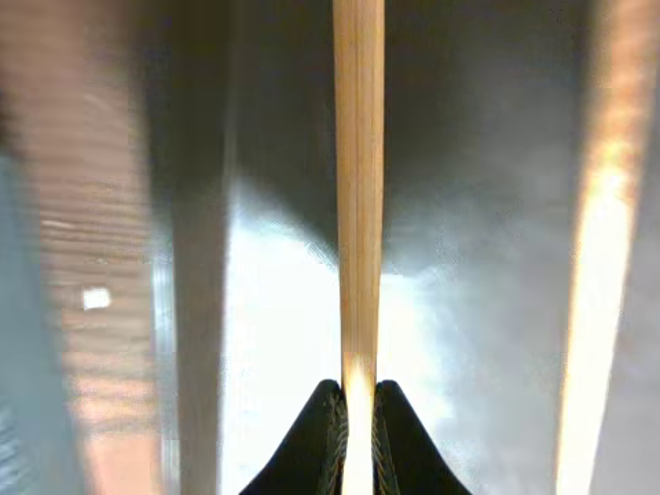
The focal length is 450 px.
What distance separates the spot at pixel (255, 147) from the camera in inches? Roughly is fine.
4 inches

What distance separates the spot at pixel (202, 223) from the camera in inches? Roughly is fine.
4 inches

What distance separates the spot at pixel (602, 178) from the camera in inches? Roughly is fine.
4 inches

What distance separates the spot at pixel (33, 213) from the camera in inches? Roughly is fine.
4 inches

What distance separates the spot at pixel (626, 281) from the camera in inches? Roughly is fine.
5 inches

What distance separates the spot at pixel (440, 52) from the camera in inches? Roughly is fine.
4 inches

